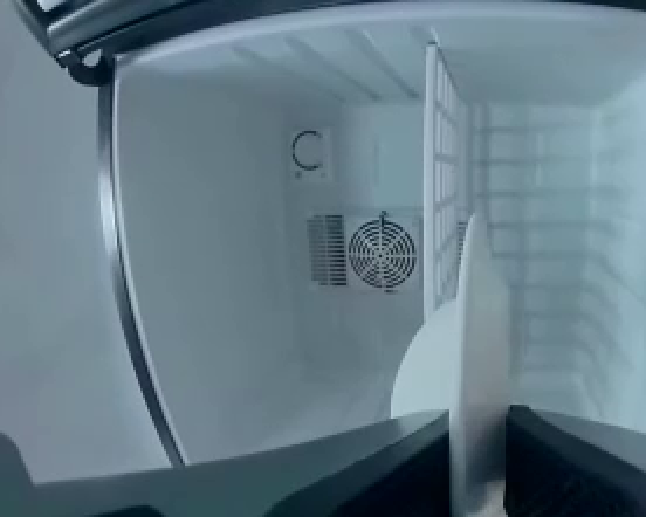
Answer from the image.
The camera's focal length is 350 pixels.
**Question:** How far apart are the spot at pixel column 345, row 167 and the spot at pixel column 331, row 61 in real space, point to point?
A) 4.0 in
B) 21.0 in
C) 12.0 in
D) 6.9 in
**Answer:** D)

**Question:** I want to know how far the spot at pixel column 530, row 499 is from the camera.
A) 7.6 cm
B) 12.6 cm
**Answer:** A)

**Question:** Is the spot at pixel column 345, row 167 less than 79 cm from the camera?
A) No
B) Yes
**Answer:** B)

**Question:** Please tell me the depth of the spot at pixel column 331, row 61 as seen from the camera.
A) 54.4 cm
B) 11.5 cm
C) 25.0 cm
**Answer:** C)

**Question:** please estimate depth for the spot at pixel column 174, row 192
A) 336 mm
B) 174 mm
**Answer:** A)

